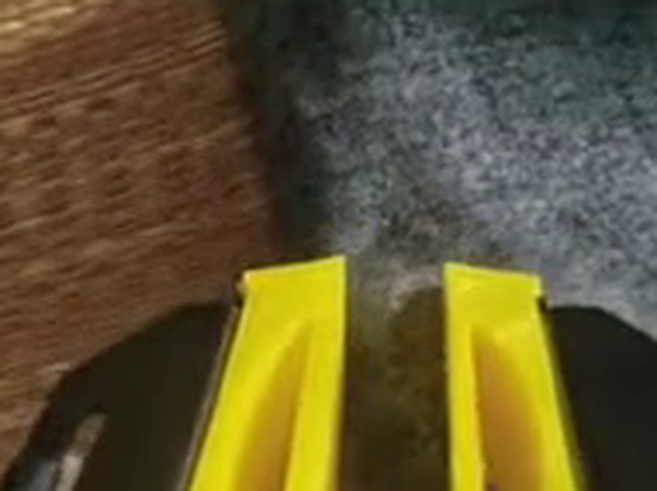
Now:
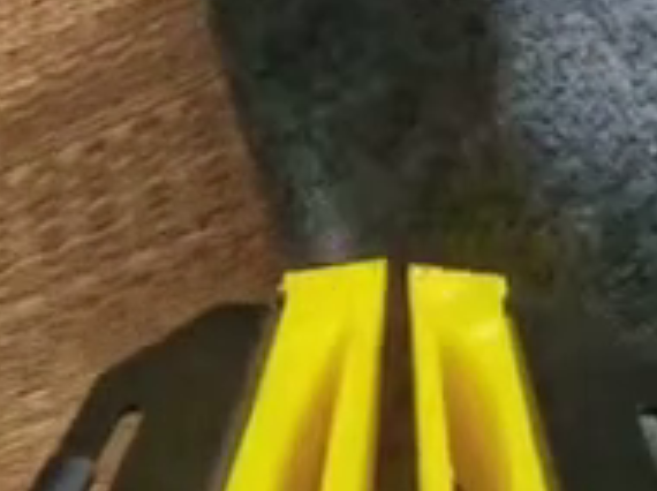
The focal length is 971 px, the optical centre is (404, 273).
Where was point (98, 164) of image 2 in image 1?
[47, 141]
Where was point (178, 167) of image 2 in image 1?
[137, 155]
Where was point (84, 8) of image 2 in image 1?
out of view
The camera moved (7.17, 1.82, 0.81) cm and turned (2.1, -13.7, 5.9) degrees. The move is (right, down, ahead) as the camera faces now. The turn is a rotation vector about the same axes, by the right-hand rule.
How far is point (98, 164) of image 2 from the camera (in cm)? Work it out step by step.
Same point in image 1: (47, 141)
Lens distortion: too large to triangulate
Depth by eye ≈ 37.7 cm
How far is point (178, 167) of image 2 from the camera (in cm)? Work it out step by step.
Same point in image 1: (137, 155)
Lens distortion: small
Without the rotation = (137, 155) rotated by (-2.1, 13.7, -5.9) degrees = (367, 210)
Parallax in x = 367 - 178 = 189 px
Pixels from centre = 367 - 404 = -37 px
Depth = (focal length × move right - pixels from centre × move ahead) / parallax = (971 × 7.17 - (-37) × 0.81) / 189 = (6962.07 - (-29.97)) / 189 = 6992.04 / 189 = 37.0 cm
